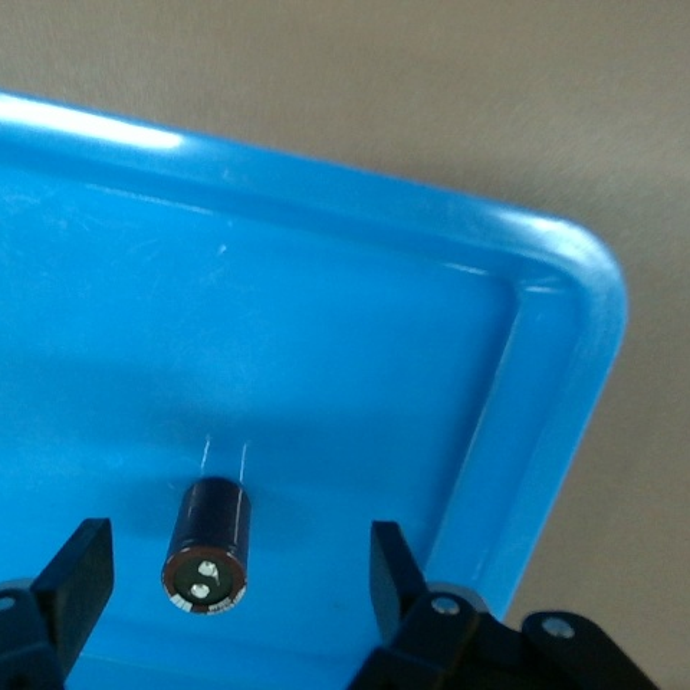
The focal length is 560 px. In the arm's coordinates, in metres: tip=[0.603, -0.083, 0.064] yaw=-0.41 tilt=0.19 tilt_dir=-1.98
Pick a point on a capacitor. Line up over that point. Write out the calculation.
Capacitor: at (204, 574)
Spot straight below the gripper: (249, 457)
Error right in the picture ≈ -0.014 m
Error up in the picture ≈ -0.020 m
Picture right, in the arm's axes = (cos(yaw), sin(yaw)) = (cos(-0.41), sin(-0.41)) = (0.917, -0.399)
Picture up, in the arm's axes = (-sin(yaw), cos(yaw)) = (0.399, 0.917)
Move = error right * picture right + error up * picture up = -0.014 * (0.917, -0.399) + (-0.020) * (0.399, 0.917) = (-0.021, -0.013) m
Goal = tip + move = (0.603, -0.083) + (-0.021, -0.013) = (0.582, -0.096) m
Distance to move = sqrt((-0.021)^2 + (-0.013)^2) = 0.025 m
Lined up to begin with (within 0.02 m)? 0.025 >= 0.02, so no
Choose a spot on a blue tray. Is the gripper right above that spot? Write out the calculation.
Blue tray: at (66, 298)
Spot straight below the gripper: (249, 457)
Error right in the picture ≈ -0.066 m
Error up in the picture ≈ 0.068 m
Picture right, in the arm's axes = (cos(yaw), sin(yaw)) = (cos(-0.41), sin(-0.41)) = (0.917, -0.399)
Picture up, in the arm's axes = (-sin(yaw), cos(yaw)) = (0.399, 0.917)
Move = error right * picture right + error up * picture up = -0.066 * (0.917, -0.399) + 0.068 * (0.399, 0.917) = (-0.033, 0.089) m
Goal = tip + move = (0.603, -0.083) + (-0.033, 0.089) = (0.570, 0.006) m
Distance to move = sqrt((-0.033)^2 + 0.089^2) = 0.095 m
Lined up (within 0.02 m)? 0.095 >= 0.02, so no
